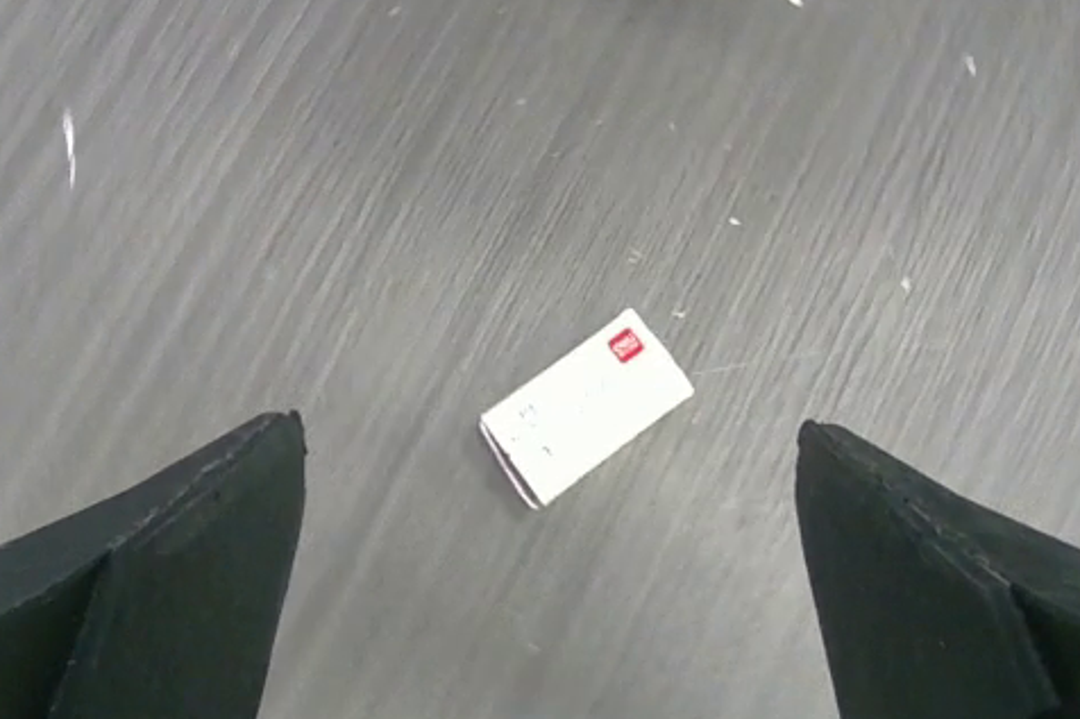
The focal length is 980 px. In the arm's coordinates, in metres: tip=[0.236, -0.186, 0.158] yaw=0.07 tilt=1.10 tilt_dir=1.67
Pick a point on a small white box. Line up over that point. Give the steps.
Small white box: at (616, 384)
Going straight down, the gripper lands at: (587, 493)
Error right in the image ~ 0.009 m
Error up in the image ~ 0.030 m
Image right, in the arm's axes = (cos(yaw), sin(yaw)) = (cos(0.07), sin(0.07)) = (0.998, 0.070)
Image up, in the arm's axes = (-sin(yaw), cos(yaw)) = (-0.070, 0.998)
Move = error right * image right + error up * image up = 0.009 * (0.998, 0.070) + 0.030 * (-0.070, 0.998) = (0.007, 0.031) m
New position = tip + move = (0.236, -0.186) + (0.007, 0.031) = (0.243, -0.155) m
Distance to move = sqrt(0.007**2 + 0.031**2) = 0.032 m
Lined up already (within 0.02 m)? 0.032 >= 0.02, so no
